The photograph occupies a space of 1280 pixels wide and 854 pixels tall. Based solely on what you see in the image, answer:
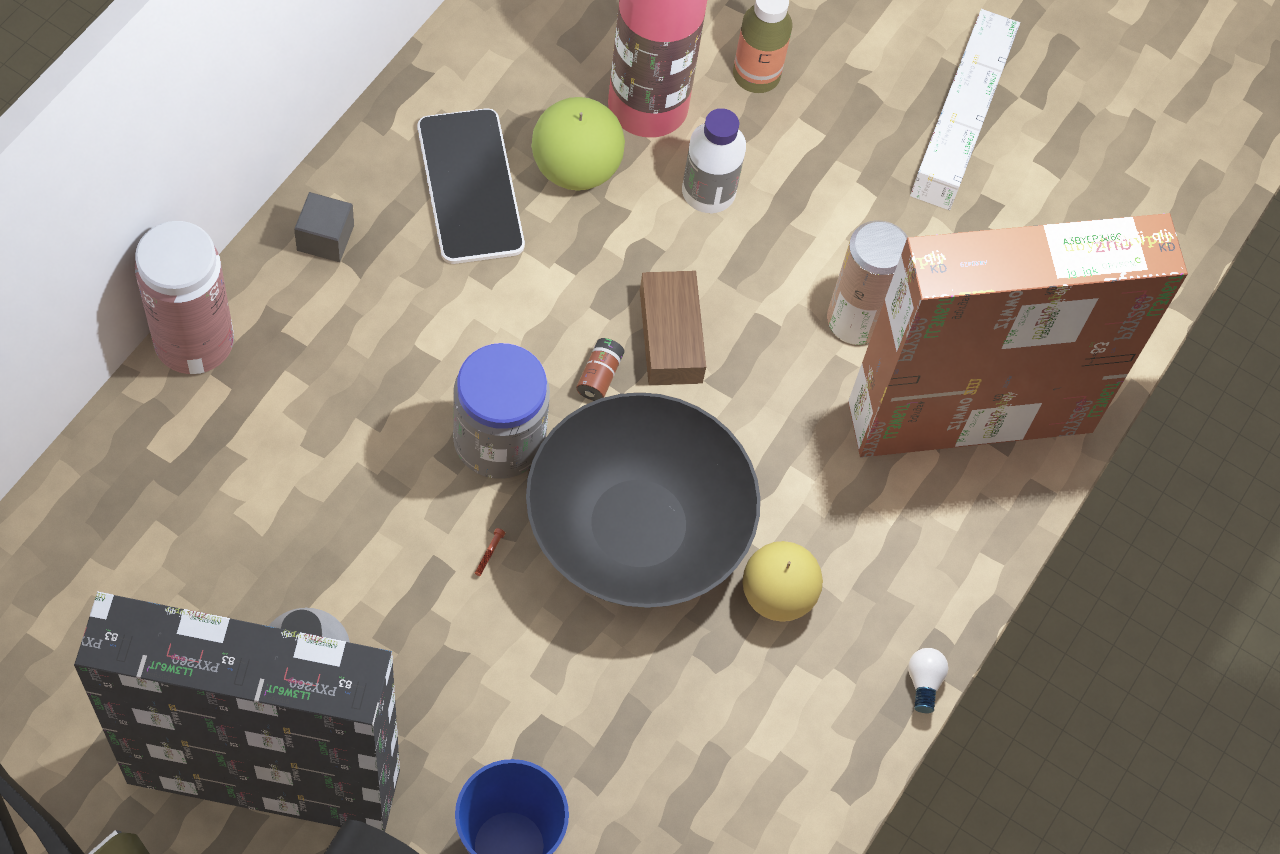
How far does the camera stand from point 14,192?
1.59 m

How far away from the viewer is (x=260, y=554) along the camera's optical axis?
185.1 cm

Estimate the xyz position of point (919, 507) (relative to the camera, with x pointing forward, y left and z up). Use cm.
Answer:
(191.7, -24.1, -6.9)

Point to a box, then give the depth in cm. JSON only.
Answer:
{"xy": [965, 110], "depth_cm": 204.9}

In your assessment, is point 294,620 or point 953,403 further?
point 953,403

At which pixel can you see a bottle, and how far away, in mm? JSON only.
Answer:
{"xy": [762, 46], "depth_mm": 2026}

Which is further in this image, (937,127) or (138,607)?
(937,127)

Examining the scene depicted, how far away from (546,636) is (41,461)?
1.484 ft

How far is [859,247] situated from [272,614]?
57.7cm

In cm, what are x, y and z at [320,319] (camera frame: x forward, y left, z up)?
(195.2, 28.1, 9.4)

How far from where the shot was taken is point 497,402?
1.81 meters

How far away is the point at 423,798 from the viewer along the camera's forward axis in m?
1.77

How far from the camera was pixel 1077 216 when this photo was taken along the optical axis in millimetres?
2060

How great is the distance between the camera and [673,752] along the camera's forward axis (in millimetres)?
1804

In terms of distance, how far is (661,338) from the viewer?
193.4 centimetres

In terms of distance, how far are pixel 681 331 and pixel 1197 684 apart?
1.08m

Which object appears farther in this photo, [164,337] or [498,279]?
[498,279]

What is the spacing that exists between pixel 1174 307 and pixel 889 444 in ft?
1.04

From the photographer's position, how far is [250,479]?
1880 millimetres
